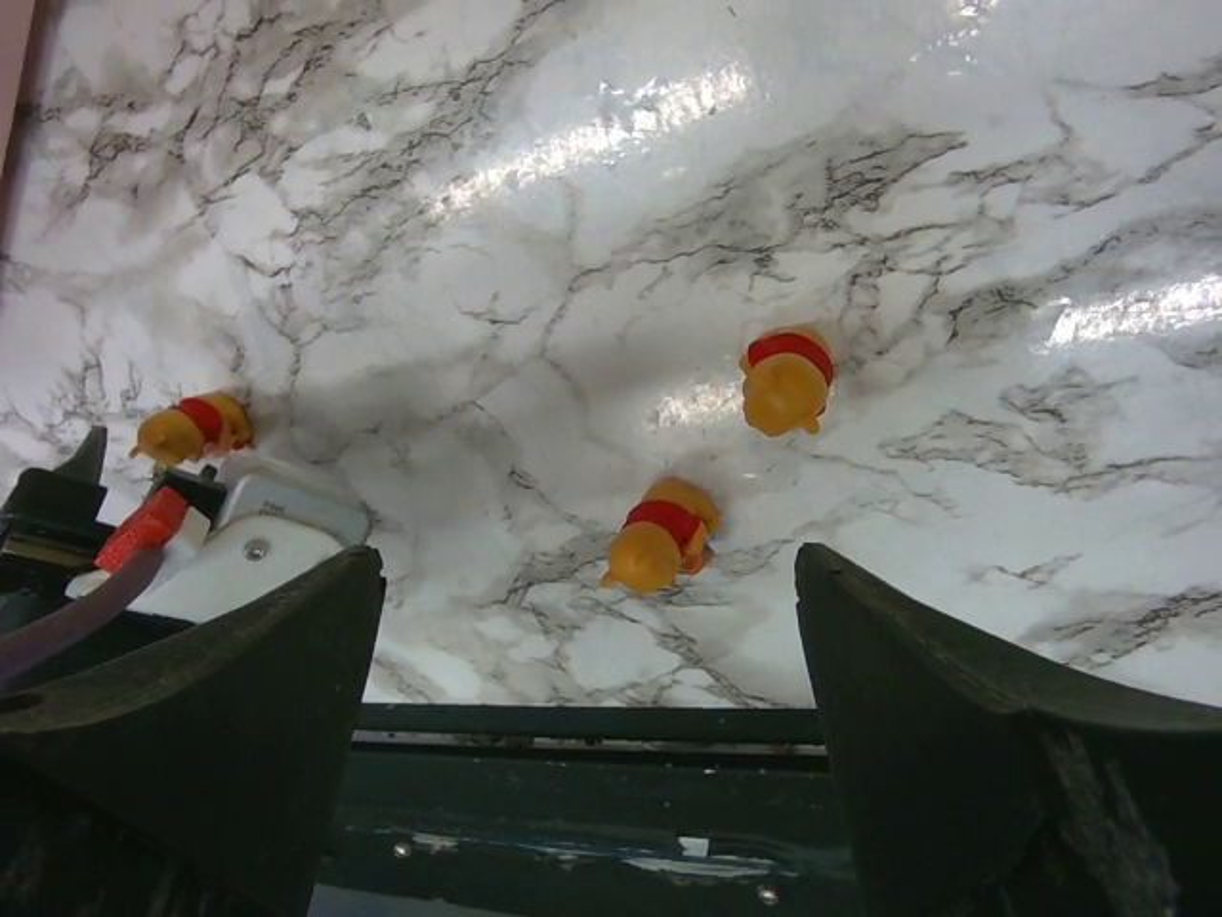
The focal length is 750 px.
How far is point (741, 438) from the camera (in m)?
0.28
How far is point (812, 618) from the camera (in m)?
0.13
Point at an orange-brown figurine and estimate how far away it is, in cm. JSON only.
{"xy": [659, 545], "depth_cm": 26.5}
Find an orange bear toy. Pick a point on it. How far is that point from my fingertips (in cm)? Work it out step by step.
Where the fingertips would meet: pixel (585, 561), depth ≈ 14.9 cm
Orange bear toy: pixel (205, 425), depth ≈ 34.7 cm
Forward = object depth − fingertip depth = 34.7 − 14.9 = 19.8 cm
Right of the fingertips ≈ -18.5 cm
Down from the fingertips ≈ -3.7 cm
Distance = √(forward² + right² + down²) = √(19.8² + (-18.5)² + (-3.7)²) = 27.3 cm
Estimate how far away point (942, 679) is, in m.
0.08
